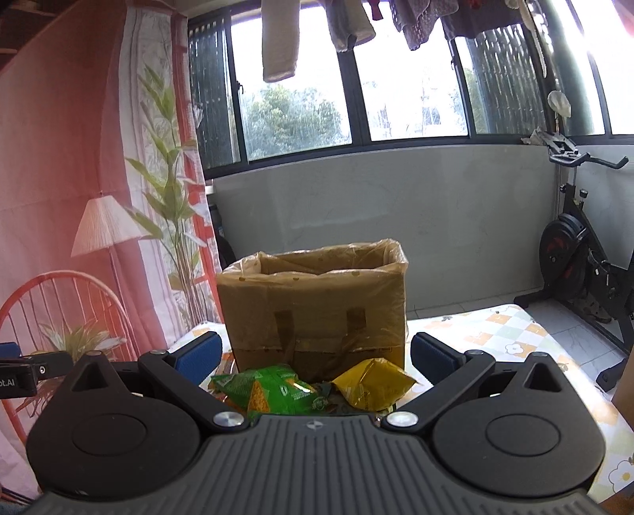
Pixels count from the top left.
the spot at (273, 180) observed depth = 1636 millimetres
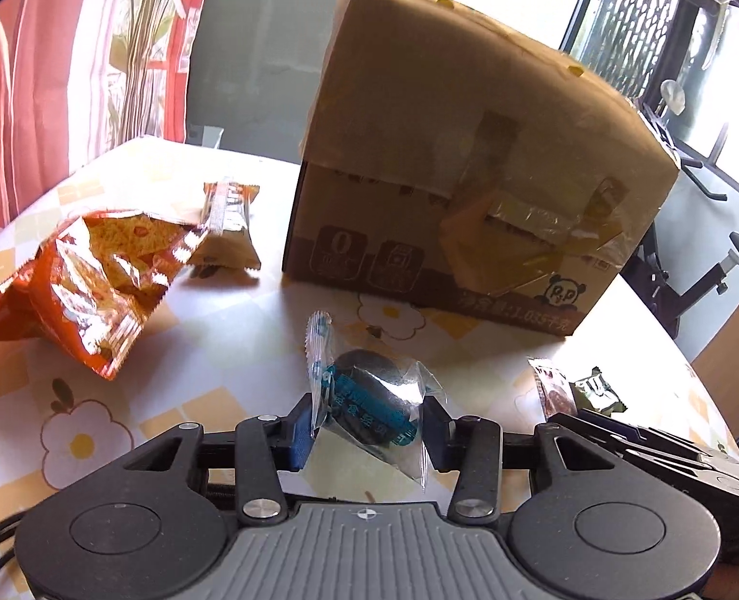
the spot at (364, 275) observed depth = 272 millimetres
